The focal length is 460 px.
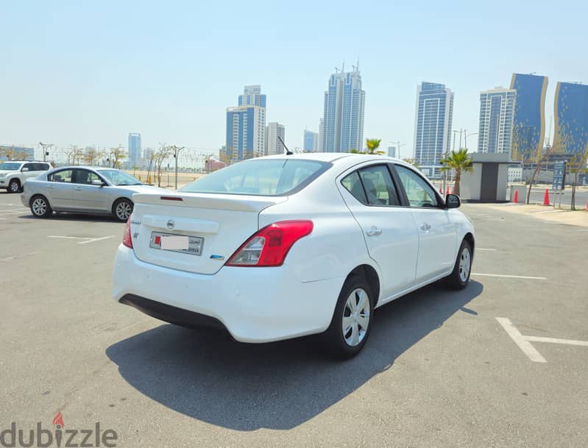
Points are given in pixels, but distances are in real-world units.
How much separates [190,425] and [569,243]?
11299 mm

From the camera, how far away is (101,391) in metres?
3.03

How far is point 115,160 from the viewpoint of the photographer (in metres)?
68.1

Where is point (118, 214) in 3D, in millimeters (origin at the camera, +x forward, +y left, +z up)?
(13008, 4981, 271)

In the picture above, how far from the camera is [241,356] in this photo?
3.69 metres

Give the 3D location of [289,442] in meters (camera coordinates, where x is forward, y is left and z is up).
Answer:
(2.49, 0.02, -1.19)

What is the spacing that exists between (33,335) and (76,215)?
11.6 m

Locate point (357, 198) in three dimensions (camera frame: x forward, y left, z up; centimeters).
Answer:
(390, -54, 22)

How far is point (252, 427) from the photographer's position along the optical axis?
8.63ft

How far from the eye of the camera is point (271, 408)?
2857mm

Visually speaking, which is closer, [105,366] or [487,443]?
[487,443]

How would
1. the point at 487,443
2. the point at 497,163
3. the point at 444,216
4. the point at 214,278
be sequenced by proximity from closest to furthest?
the point at 487,443
the point at 214,278
the point at 444,216
the point at 497,163

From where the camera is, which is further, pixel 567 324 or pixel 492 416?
pixel 567 324

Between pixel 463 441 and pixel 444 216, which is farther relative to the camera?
pixel 444 216

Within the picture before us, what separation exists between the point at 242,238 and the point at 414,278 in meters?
2.22

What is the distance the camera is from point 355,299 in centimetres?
365

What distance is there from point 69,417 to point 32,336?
1616mm

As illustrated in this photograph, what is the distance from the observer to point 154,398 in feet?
9.70

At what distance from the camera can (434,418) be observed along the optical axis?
2785 mm

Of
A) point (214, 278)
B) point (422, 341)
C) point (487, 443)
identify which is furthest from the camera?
point (422, 341)

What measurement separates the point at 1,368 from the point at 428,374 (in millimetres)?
3129

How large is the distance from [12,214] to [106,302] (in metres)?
11.7

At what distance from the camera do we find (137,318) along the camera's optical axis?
4578mm
